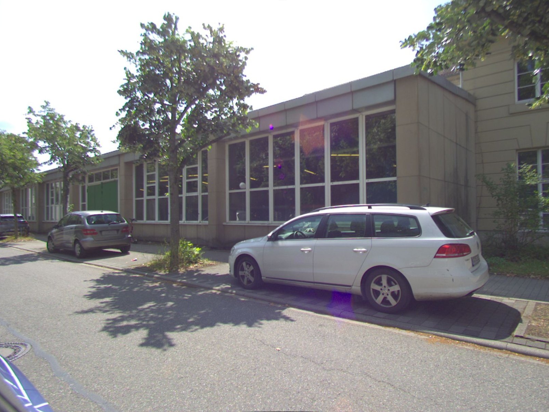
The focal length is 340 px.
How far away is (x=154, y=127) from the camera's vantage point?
1060cm

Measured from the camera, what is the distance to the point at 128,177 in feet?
60.3

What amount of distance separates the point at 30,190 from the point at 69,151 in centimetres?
1974

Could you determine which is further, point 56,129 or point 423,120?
point 56,129

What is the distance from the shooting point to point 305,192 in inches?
428

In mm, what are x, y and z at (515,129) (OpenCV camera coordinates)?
(8345, -2562, 11600)

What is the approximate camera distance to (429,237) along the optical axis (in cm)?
438

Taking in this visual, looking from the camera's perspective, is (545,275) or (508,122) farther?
(508,122)

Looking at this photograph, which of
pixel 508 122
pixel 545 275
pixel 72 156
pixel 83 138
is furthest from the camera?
pixel 83 138

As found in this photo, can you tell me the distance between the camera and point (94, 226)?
1206 cm

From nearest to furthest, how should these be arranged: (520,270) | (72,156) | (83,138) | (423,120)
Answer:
(520,270), (423,120), (72,156), (83,138)

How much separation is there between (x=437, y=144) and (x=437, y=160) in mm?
397

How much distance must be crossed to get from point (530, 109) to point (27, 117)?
65.2 ft

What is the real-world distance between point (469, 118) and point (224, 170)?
9006 millimetres

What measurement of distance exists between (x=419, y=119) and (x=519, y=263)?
12.2ft

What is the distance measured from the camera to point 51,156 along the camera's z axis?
1499 centimetres

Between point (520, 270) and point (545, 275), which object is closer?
point (545, 275)

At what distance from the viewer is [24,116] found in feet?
49.7

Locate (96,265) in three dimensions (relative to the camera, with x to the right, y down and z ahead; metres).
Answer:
(-5.16, 1.68, 10.10)

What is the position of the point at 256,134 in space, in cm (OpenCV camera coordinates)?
(-63, -251, 1233)

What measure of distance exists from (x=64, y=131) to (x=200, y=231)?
8222 millimetres

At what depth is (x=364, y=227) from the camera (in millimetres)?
4899

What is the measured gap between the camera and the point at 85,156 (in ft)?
51.9
